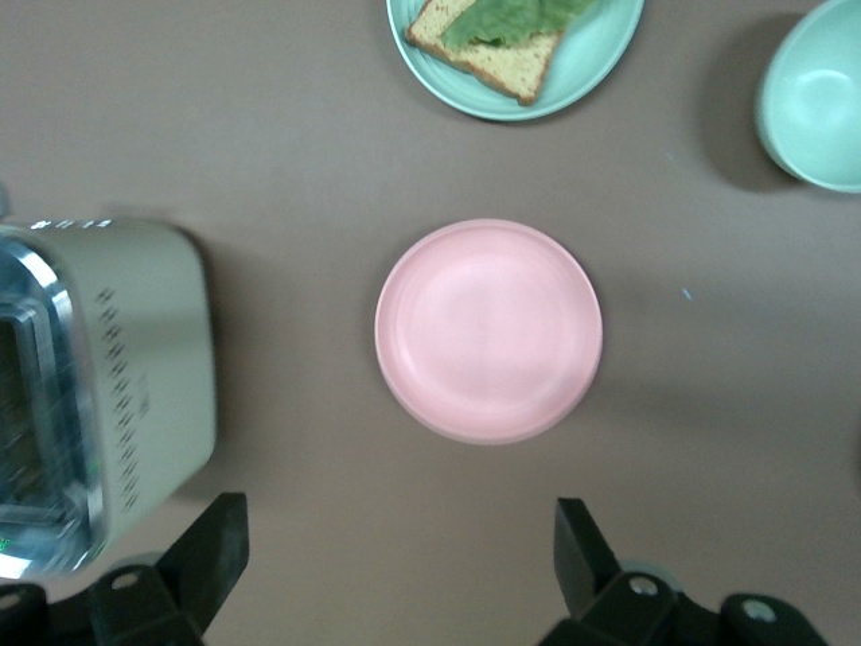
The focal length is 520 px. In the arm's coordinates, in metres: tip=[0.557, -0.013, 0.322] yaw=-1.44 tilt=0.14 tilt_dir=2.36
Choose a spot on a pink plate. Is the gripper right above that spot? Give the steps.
Pink plate: pixel (489, 330)
Where the gripper would land: (461, 335)
Gap right in the image ≈ 0.026 m
Gap up in the image ≈ 0.005 m
Image right, in the arm's axes = (cos(yaw), sin(yaw)) = (cos(-1.44), sin(-1.44)) = (0.130, -0.991)
Image up, in the arm's axes = (-sin(yaw), cos(yaw)) = (0.991, 0.130)
Move = gap right · image right + gap up · image up = 0.026 · (0.130, -0.991) + 0.005 · (0.991, 0.130) = (0.008, -0.025) m
New position = tip + move = (0.557, -0.013) + (0.008, -0.025) = (0.565, -0.038) m
Distance to move = √(0.008² + (-0.025)²) = 0.026 m
Lined up (within 0.02 m)? 0.026 ≥ 0.02, so no
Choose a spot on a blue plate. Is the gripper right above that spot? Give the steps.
Blue plate: pixel (593, 46)
Where the gripper would land: (461, 335)
Gap right in the image ≈ 0.110 m
Gap up in the image ≈ 0.239 m
Image right, in the arm's axes = (cos(yaw), sin(yaw)) = (cos(-1.44), sin(-1.44)) = (0.130, -0.991)
Image up, in the arm's axes = (-sin(yaw), cos(yaw)) = (0.991, 0.130)
Move = gap right · image right + gap up · image up = 0.110 · (0.130, -0.991) + 0.239 · (0.991, 0.130) = (0.251, -0.078) m
New position = tip + move = (0.557, -0.013) + (0.251, -0.078) = (0.808, -0.091) m
Distance to move = √(0.251² + (-0.078)²) = 0.263 m
Lined up (within 0.02 m)? 0.263 ≥ 0.02, so no
